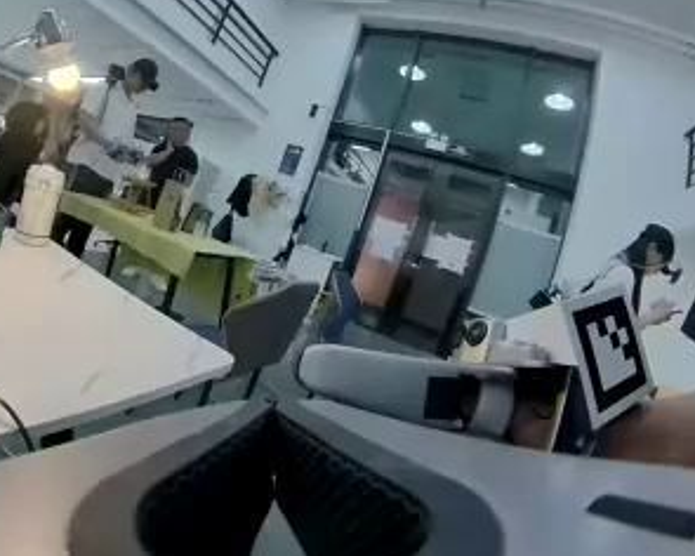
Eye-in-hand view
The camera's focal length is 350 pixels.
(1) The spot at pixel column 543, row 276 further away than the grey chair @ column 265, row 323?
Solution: yes
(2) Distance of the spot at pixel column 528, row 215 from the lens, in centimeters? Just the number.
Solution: 447.4
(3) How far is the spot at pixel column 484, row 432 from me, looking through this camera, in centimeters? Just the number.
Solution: 17.8
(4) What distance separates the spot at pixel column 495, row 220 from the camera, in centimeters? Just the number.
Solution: 455.8
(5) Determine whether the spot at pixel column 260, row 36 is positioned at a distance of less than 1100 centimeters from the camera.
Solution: yes
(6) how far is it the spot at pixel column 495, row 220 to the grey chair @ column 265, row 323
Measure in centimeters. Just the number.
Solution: 413.0
